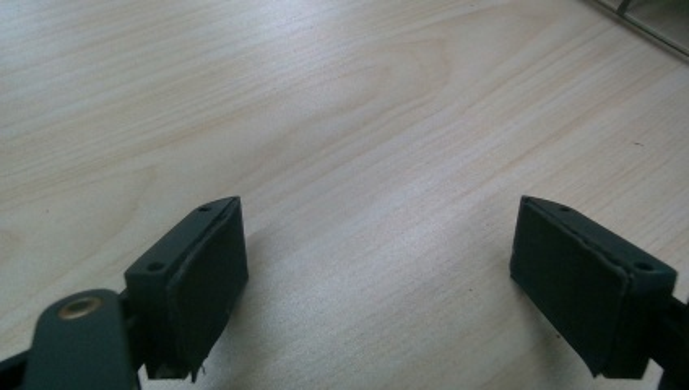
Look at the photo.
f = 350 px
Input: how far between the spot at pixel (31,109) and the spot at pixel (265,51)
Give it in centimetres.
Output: About 9.3 centimeters apart.
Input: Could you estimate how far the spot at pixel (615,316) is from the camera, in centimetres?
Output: Maybe 6.1 centimeters.
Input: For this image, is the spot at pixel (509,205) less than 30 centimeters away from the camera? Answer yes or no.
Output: yes
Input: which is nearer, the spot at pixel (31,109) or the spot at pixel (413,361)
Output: The spot at pixel (413,361) is closer.
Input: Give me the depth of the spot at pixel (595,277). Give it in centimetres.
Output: 6.5 centimeters.
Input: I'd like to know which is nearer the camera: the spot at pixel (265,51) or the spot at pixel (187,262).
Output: The spot at pixel (187,262) is nearer the lens.
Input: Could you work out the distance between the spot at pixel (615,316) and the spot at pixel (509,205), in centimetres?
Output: Looks like 5.8 centimeters.
